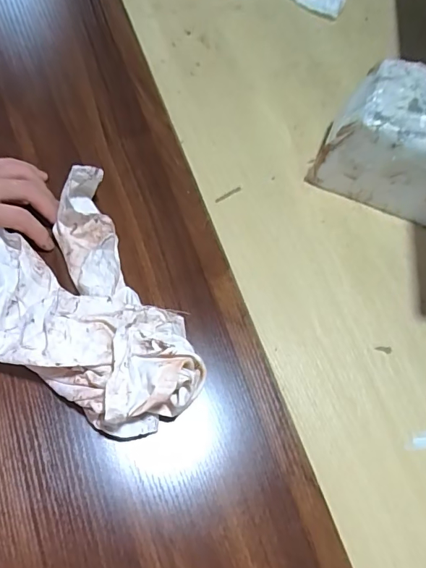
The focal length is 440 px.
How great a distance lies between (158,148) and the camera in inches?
20.07

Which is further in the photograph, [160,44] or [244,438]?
[160,44]

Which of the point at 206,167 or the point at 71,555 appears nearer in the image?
the point at 71,555

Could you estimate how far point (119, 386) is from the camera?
335mm

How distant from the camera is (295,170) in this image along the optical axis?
591mm

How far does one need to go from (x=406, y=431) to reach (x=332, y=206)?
0.272 metres

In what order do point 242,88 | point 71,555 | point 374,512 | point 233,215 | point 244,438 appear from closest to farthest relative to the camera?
point 71,555 < point 244,438 < point 374,512 < point 233,215 < point 242,88

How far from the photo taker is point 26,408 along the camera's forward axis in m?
0.356

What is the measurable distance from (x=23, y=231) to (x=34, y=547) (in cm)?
28.0

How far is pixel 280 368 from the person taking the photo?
1.553 feet

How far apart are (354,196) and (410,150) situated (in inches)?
3.30

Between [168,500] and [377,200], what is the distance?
0.421 meters

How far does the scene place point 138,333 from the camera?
35.5 centimetres

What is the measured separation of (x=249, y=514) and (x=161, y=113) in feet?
1.411

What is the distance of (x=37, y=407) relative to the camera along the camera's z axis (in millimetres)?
358

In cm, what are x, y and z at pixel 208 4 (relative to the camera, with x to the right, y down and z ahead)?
(-1.9, -37.0, 71.3)

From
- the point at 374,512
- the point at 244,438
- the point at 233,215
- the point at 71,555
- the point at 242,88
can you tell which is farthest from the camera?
the point at 242,88

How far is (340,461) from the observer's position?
44.5cm

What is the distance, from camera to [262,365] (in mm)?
423

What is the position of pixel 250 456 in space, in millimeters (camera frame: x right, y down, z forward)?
(32, 160, 380)

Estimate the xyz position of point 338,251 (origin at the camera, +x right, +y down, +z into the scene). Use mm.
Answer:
(135, -24, 549)

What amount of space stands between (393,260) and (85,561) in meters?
0.463
